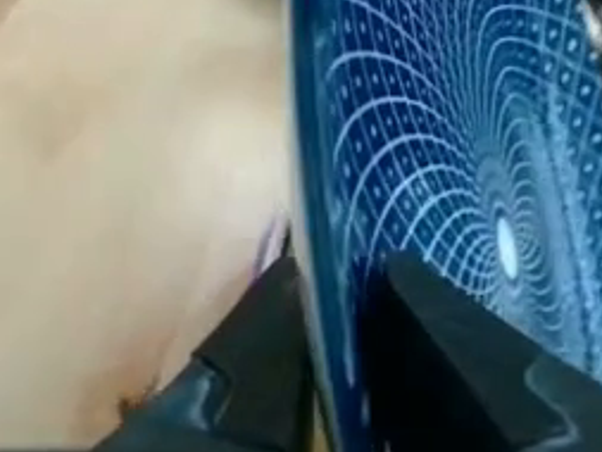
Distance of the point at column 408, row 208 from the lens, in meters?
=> 0.122
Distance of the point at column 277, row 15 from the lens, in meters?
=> 0.302
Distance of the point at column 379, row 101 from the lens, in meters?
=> 0.115
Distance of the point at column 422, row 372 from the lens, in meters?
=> 0.079
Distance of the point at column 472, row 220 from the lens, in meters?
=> 0.155
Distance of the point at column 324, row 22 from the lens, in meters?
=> 0.088
